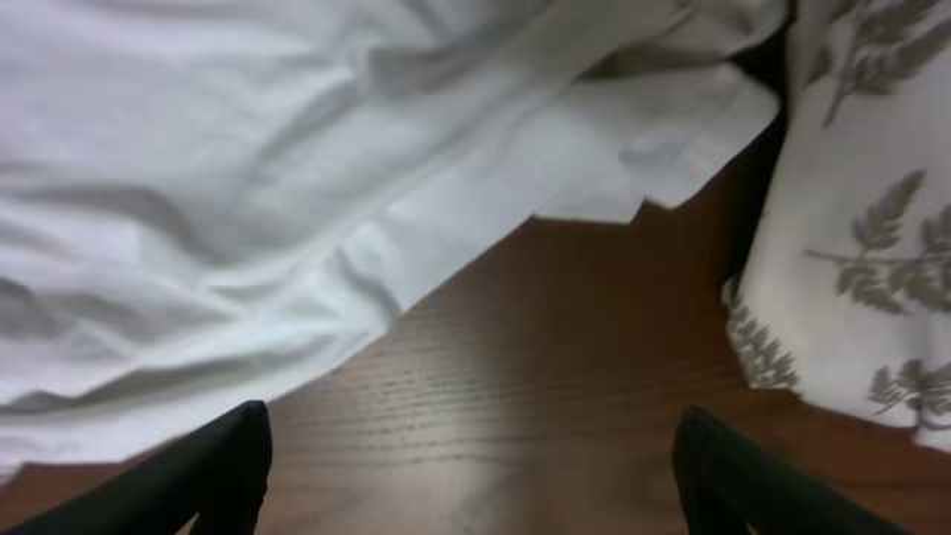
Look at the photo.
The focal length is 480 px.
If this photo were flipped left-to-right, on which side would the white cloth at (275,155) appear, right or left?
Answer:
right
Should someone behind the camera, looking the same way, grab the white cloth at (275,155) with their left or right hand to avoid reaching across their body?
Answer:
left
